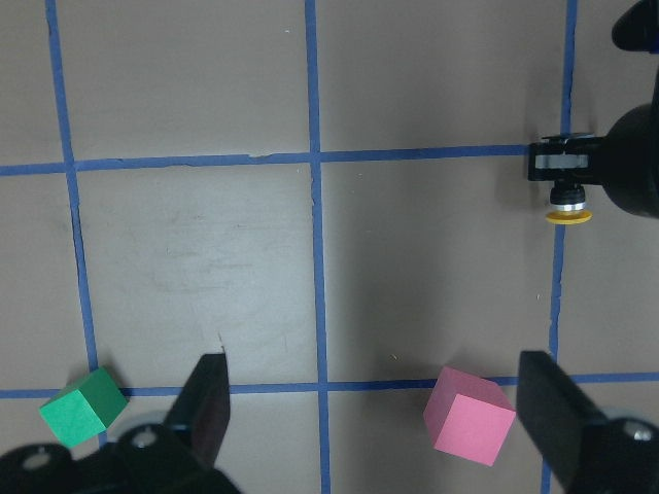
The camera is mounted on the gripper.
- Say the depth of the surface at (50, 378).
- 49.8 centimeters
- How far is the surface at (64, 291) from me, looking through this camera?
- 48.1 centimeters
- is the surface at (241, 234) closer than 70 centimeters to the camera
- Yes
- how far is the surface at (50, 378) from the surface at (64, 291) in real life
- 9.6 centimeters
